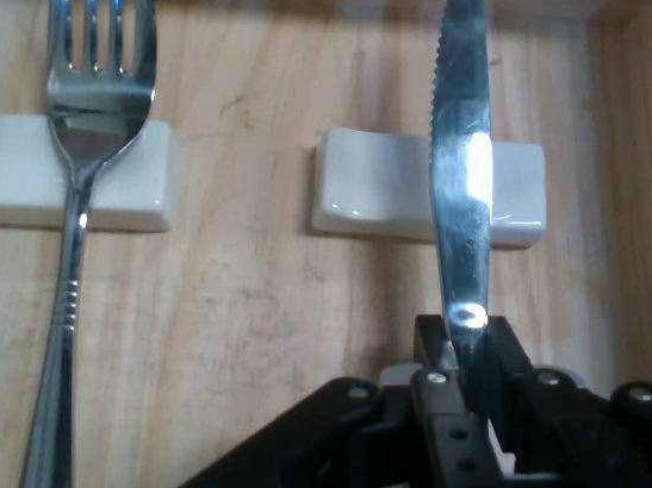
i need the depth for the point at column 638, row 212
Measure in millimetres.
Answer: 244
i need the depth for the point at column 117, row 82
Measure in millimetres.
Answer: 223
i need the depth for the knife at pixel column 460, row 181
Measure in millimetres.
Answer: 176
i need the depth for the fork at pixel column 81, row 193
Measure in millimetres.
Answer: 219
